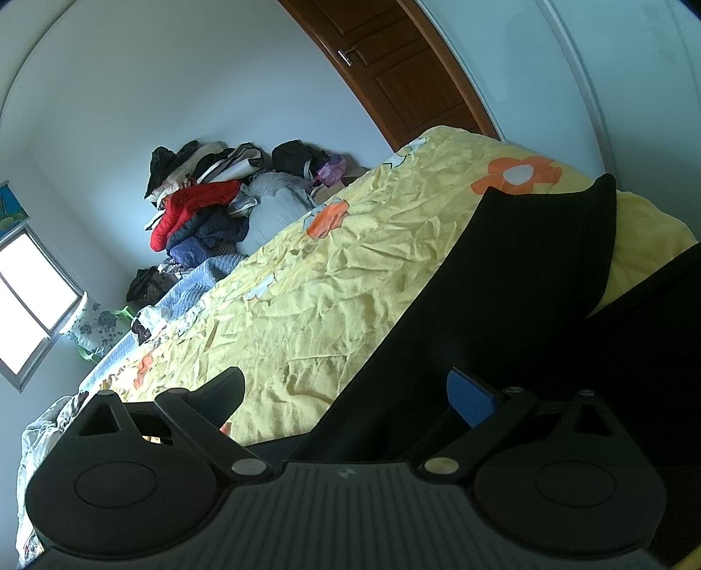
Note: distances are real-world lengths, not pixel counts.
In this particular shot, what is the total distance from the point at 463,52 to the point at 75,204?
3.359 meters

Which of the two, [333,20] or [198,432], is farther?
[333,20]

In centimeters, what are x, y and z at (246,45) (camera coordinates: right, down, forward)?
(-71.5, -174.2, 172.6)

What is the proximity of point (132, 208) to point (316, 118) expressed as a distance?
1.769 m

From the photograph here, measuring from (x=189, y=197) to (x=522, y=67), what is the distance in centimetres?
177.0

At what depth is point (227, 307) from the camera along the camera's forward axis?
0.500m

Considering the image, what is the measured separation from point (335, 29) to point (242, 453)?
239.6cm

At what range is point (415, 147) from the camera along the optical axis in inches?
18.58

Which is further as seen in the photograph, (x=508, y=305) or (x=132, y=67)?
(x=132, y=67)

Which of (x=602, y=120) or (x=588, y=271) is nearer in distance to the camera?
(x=588, y=271)

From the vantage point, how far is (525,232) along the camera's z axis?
19.8 centimetres

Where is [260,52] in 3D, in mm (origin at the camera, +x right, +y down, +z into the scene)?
(-606, -1684, 1766)

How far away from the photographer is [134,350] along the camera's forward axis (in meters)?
0.828

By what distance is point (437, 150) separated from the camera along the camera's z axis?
0.406 m

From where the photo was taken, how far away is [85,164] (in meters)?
2.064

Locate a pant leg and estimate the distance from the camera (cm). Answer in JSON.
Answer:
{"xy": [526, 272], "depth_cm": 17.7}

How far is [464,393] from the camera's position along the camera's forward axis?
113 millimetres

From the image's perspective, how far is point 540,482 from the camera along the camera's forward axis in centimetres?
4.4
